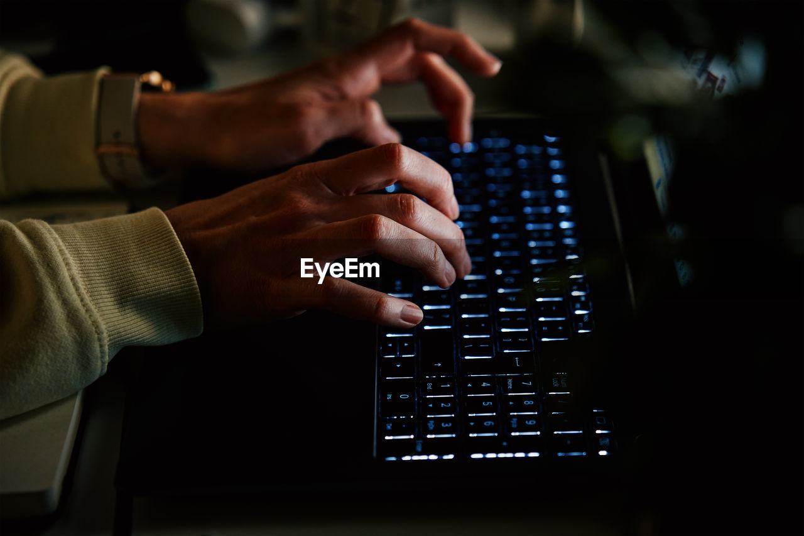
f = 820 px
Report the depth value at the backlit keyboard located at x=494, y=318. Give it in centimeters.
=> 66.8 cm
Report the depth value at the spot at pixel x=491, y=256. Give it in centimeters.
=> 71.2 cm
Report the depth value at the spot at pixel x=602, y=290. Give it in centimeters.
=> 68.0 cm
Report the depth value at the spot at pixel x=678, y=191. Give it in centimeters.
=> 43.7 cm
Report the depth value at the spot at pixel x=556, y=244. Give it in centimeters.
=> 72.1 cm
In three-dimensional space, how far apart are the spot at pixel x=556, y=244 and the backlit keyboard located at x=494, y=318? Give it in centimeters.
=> 10.1 cm
